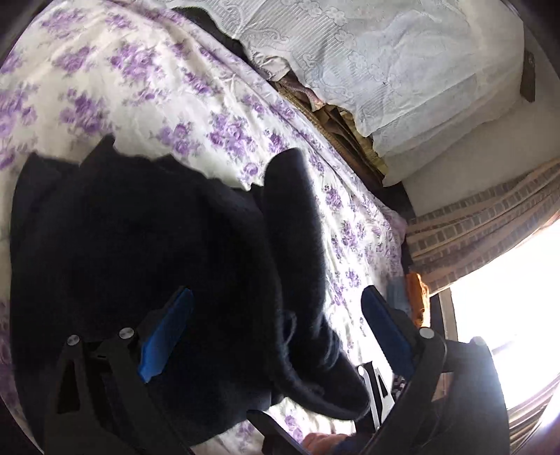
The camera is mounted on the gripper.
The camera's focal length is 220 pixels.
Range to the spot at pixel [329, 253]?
Approximately 0.359m.
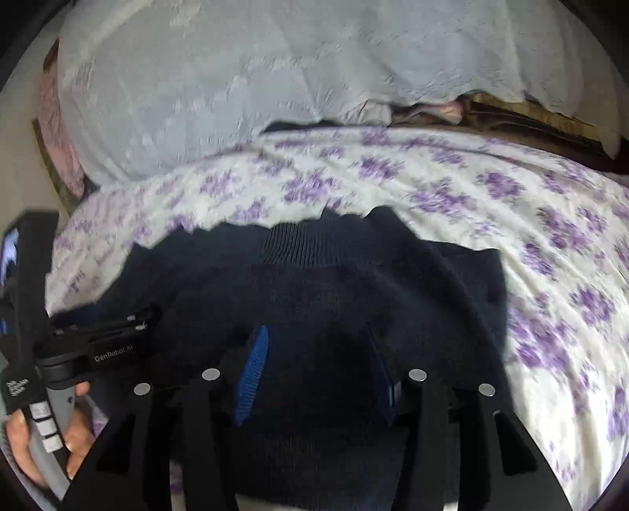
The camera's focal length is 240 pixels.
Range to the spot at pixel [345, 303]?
Approximately 0.149m.
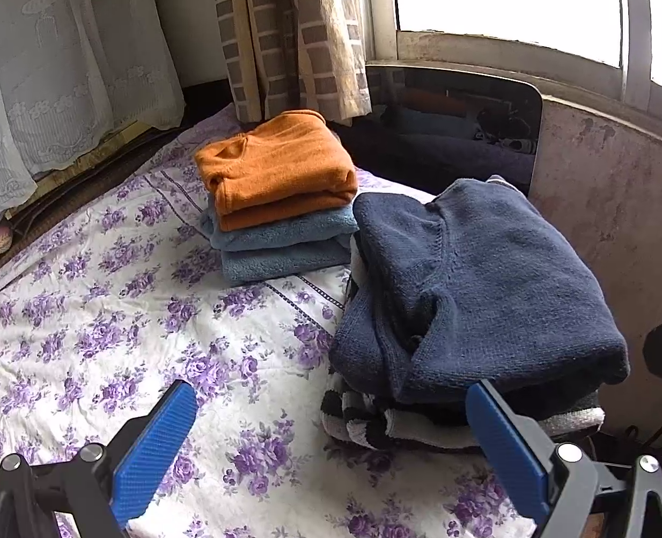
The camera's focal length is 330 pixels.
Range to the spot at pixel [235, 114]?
Approximately 0.613m.
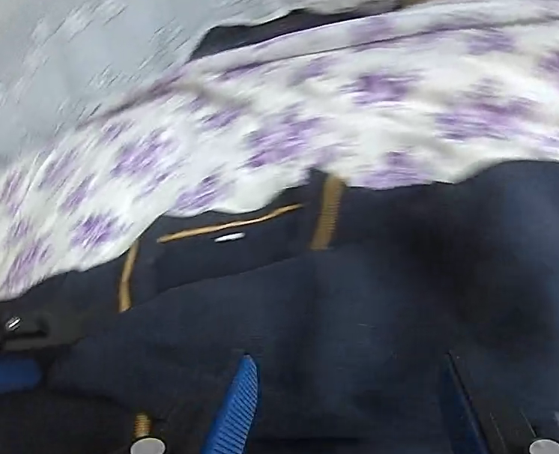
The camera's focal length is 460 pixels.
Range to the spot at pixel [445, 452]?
Approximately 0.139m.
